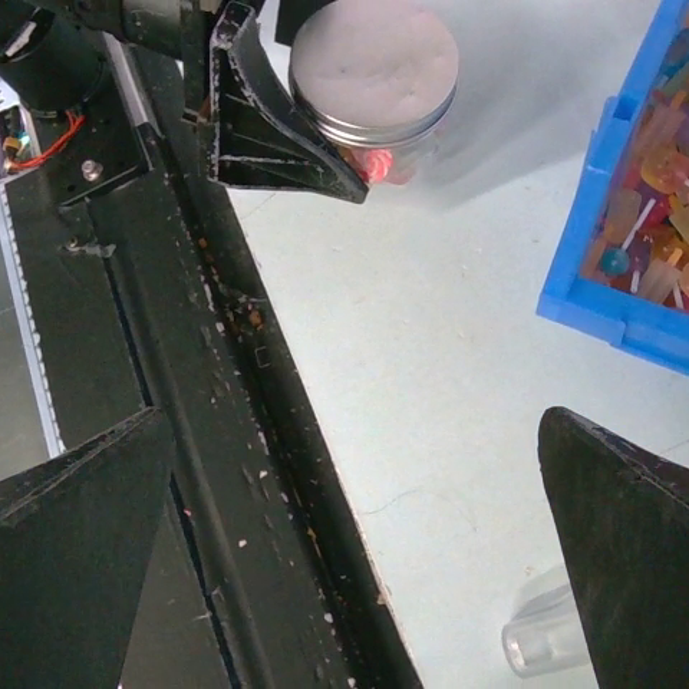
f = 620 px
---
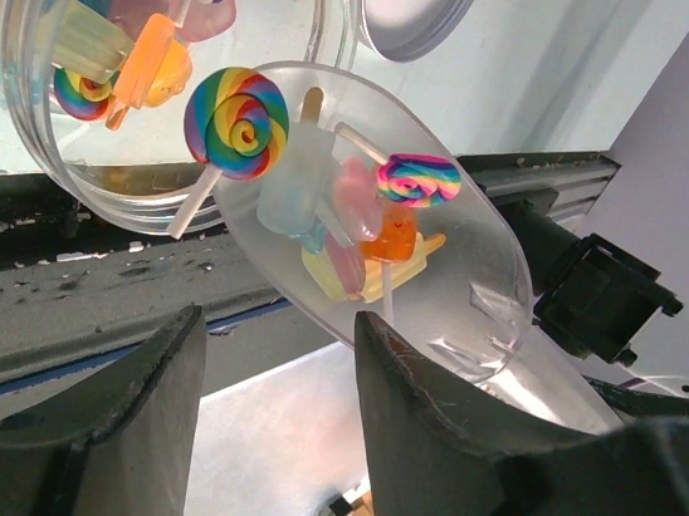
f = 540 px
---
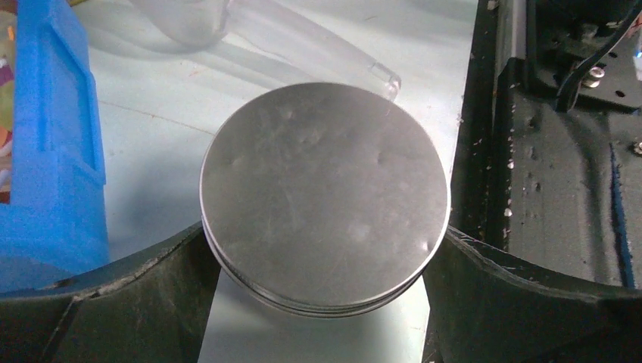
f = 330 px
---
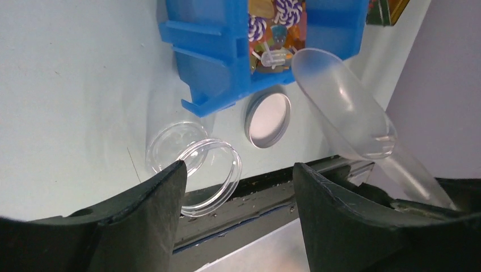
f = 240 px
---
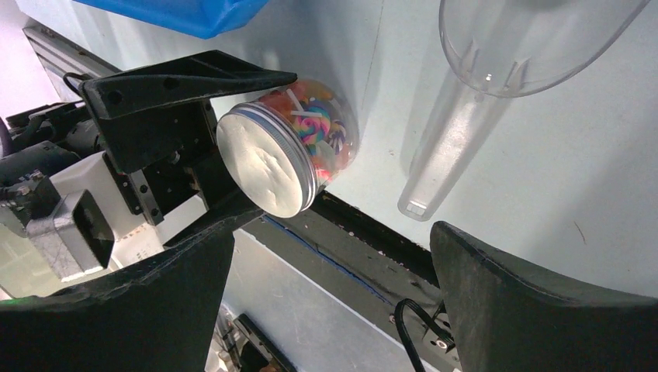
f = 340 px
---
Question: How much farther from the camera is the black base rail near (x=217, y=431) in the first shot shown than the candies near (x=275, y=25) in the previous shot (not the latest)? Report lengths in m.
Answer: 0.129 m

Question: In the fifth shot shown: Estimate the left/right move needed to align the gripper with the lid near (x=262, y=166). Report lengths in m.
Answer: left: 0.045 m

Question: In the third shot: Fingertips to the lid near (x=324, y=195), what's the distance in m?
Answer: 0.053 m

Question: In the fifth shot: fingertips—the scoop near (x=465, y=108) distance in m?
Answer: 0.103 m

